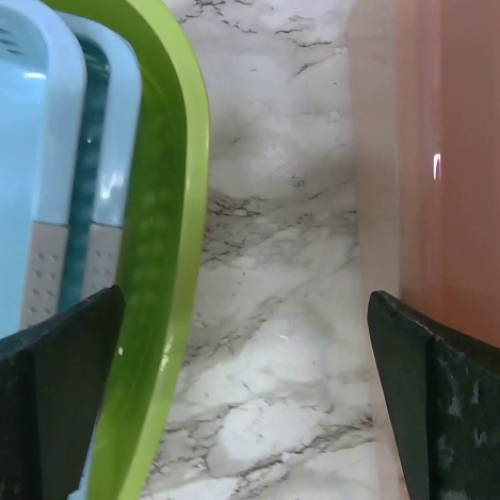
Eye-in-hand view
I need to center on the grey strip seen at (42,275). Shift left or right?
left

